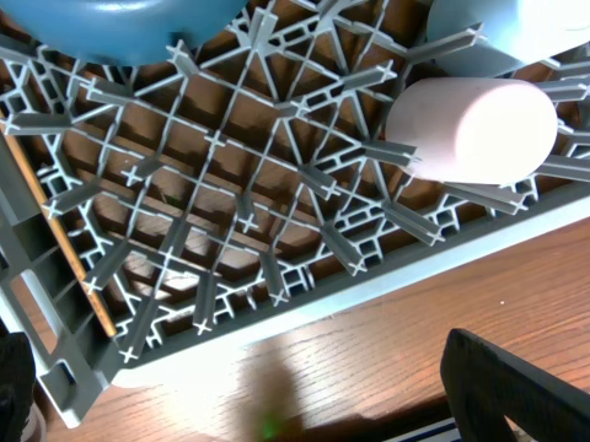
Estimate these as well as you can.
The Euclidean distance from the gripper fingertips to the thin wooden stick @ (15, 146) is 276mm.
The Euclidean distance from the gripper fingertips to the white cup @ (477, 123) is 198mm.
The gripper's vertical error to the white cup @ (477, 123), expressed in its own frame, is 29mm up.
